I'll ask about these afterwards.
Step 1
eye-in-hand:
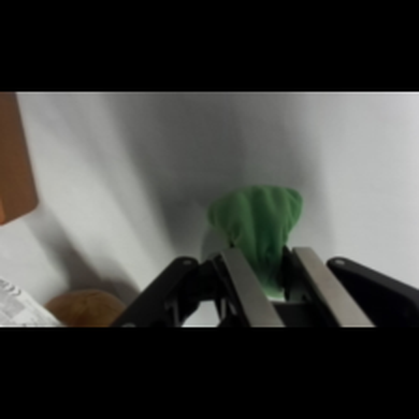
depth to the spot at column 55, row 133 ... 15.8 cm
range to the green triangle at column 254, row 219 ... 13.2 cm
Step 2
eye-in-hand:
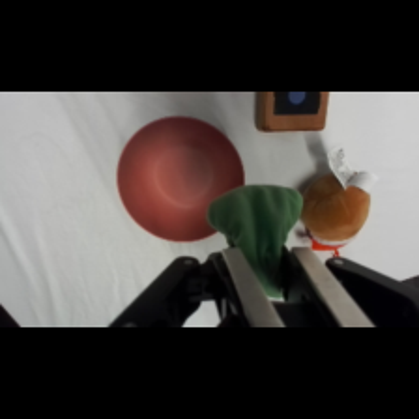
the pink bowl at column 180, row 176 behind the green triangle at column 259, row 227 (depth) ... 22.8 cm
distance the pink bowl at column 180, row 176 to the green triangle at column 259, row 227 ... 24.9 cm
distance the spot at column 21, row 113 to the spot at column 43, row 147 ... 5.1 cm
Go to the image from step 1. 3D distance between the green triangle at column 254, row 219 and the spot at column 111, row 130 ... 11.8 cm
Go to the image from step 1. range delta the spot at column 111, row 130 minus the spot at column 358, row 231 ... -3.7 cm
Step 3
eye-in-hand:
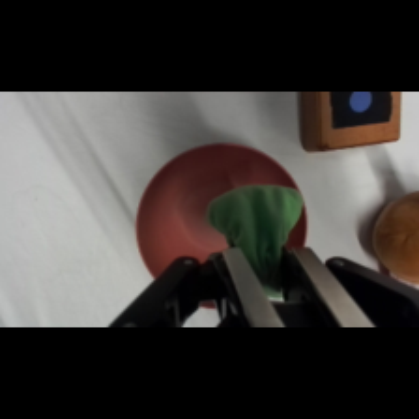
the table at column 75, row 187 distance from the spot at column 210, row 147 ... 17.8 cm
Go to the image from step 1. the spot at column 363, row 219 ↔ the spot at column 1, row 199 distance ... 26.5 cm
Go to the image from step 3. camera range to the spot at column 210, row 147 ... 21.2 cm
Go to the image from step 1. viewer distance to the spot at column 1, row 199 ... 13.8 cm
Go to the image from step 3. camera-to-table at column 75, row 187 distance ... 27.4 cm
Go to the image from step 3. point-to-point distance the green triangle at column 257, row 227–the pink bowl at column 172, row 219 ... 16.1 cm
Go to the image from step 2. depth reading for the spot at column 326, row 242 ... 35.5 cm
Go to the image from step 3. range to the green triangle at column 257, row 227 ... 12.9 cm
